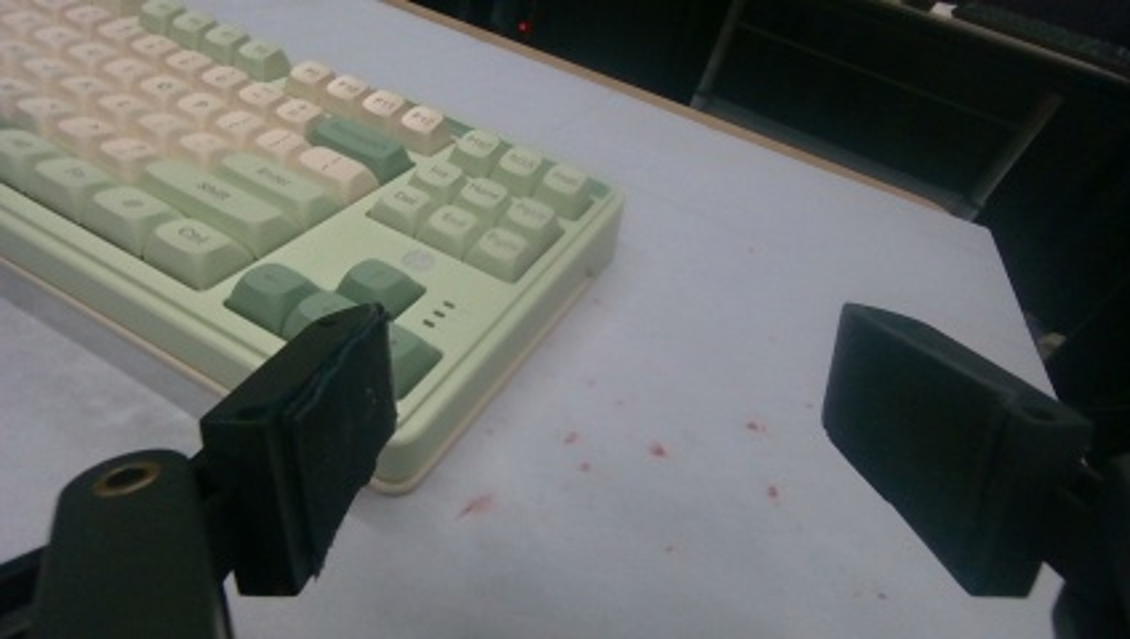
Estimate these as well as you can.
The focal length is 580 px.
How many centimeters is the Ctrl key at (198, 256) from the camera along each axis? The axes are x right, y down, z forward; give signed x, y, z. [-9.9, -1.7, 15.7]
